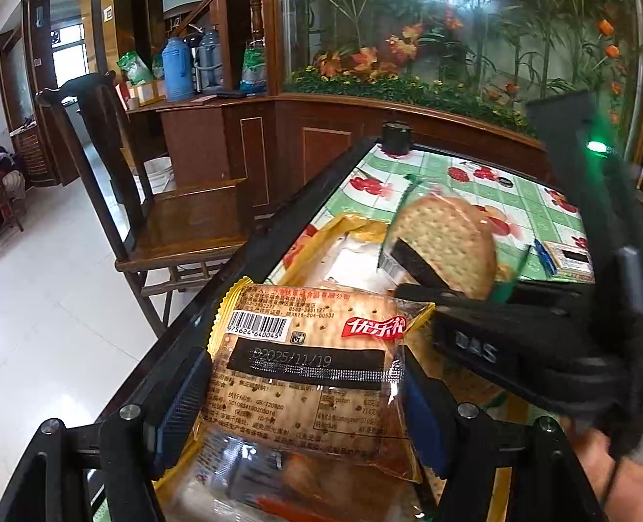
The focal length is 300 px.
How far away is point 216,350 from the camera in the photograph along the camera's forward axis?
113 millimetres

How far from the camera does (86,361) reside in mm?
943

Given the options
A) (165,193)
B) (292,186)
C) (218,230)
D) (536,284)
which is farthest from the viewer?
(292,186)

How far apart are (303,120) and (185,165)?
670mm

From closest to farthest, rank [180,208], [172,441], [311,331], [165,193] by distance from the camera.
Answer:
[172,441] < [311,331] < [180,208] < [165,193]

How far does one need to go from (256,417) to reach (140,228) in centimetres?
91.0

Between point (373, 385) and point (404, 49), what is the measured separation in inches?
51.00

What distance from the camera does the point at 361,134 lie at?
1226mm

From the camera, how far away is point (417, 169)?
1.671 feet

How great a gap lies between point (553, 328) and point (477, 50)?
1339mm

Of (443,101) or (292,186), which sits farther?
(292,186)

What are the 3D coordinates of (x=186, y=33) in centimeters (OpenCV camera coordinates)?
(-76.1, -137.6, 128.2)

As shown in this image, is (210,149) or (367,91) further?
(210,149)

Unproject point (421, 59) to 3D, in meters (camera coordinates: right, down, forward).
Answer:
(0.429, -0.827, 0.996)

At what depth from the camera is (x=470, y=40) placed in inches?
34.47

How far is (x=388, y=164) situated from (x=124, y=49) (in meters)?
1.81

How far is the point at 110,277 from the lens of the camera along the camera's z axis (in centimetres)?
133.9

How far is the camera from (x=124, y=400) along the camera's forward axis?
17.4cm

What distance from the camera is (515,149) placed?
101.2 centimetres

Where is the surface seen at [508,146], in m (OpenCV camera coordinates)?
(0.790, -0.480, 1.019)

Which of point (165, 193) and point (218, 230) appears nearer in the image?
point (218, 230)

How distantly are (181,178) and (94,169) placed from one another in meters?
2.18

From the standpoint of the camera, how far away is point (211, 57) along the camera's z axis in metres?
1.18
